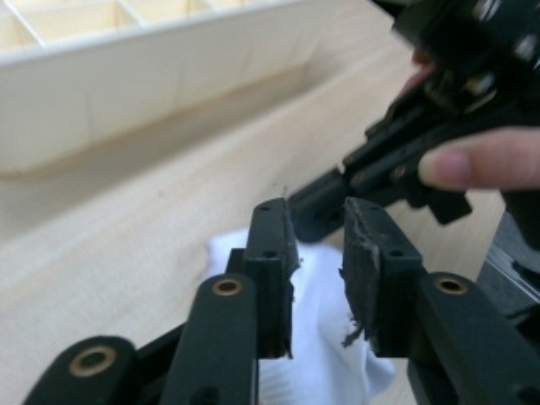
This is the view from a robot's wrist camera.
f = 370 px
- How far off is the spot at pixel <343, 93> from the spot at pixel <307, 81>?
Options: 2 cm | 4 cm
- 4 cm
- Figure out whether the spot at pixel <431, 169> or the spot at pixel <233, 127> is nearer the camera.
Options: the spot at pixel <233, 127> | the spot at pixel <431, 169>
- the spot at pixel <431, 169>
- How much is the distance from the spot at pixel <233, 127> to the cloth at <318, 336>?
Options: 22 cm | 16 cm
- 16 cm
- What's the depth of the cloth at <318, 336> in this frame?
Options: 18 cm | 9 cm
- 18 cm
